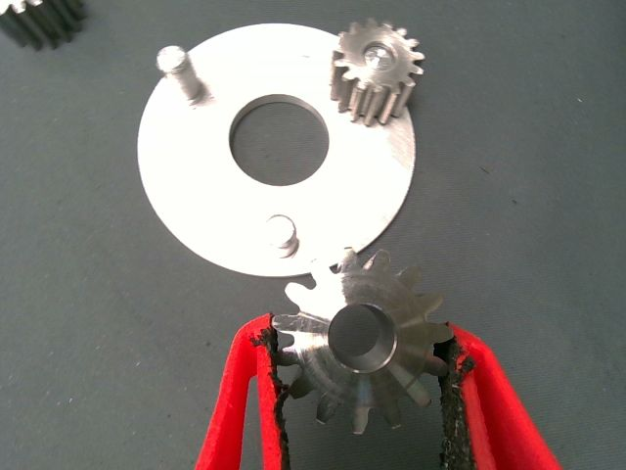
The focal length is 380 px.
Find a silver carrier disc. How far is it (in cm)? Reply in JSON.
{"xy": [248, 225], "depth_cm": 17.7}
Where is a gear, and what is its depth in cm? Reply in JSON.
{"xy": [366, 381], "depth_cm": 7.9}
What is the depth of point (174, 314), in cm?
17.1
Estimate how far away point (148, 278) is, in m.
0.174
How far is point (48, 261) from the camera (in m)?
0.172
